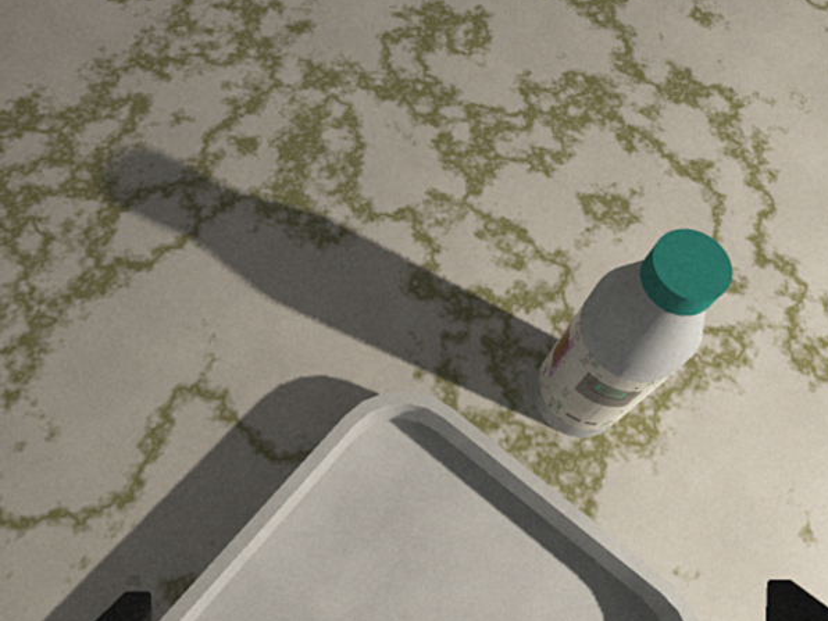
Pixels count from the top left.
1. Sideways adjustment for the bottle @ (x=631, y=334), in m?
right by 0.078 m
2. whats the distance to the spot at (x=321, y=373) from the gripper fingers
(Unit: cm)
approx. 26.7 cm
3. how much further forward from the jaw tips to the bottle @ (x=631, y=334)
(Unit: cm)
approx. 15.8 cm
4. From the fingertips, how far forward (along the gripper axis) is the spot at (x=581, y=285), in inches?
approx. 11.8 in
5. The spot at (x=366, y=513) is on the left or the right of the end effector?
left
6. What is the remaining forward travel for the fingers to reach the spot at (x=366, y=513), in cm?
approx. 22.4 cm
